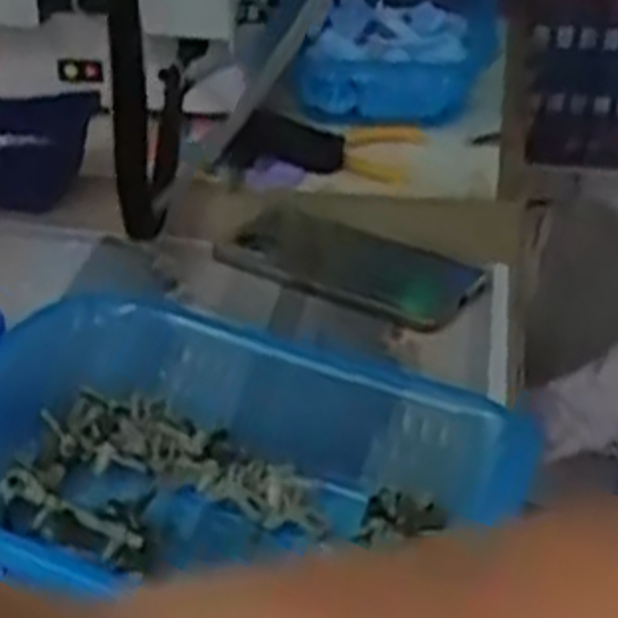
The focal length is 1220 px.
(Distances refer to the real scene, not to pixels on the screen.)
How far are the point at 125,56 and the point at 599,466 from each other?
67.0 centimetres

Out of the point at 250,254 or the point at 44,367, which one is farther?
the point at 250,254

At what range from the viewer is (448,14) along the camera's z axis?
40.91 inches

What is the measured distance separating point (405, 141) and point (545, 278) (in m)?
0.32

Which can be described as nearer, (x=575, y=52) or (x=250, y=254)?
(x=250, y=254)

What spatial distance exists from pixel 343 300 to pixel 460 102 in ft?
0.94

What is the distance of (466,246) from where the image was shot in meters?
0.82

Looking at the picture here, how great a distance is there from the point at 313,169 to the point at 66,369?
33.0 centimetres

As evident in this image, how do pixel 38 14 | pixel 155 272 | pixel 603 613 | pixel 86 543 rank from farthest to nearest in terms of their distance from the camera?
pixel 38 14
pixel 155 272
pixel 86 543
pixel 603 613

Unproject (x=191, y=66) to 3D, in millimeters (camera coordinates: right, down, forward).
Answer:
(-92, -190, 943)

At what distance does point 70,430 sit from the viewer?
0.59 metres

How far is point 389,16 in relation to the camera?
1.05m

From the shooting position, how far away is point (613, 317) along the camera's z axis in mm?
1187

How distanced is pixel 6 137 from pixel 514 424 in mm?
473

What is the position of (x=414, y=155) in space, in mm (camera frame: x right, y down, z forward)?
(79, -115, 909)

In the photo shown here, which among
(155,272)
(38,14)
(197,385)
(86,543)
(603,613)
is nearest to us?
(603,613)

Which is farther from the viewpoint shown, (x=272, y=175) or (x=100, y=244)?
(x=272, y=175)

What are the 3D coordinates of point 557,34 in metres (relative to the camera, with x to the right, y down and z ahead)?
(0.284, -0.313, 1.388)

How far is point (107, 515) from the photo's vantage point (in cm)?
54.5

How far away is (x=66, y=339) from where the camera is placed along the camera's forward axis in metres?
0.62

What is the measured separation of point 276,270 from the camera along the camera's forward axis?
754 mm

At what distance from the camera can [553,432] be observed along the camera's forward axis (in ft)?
3.55

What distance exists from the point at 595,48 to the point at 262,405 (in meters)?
0.94
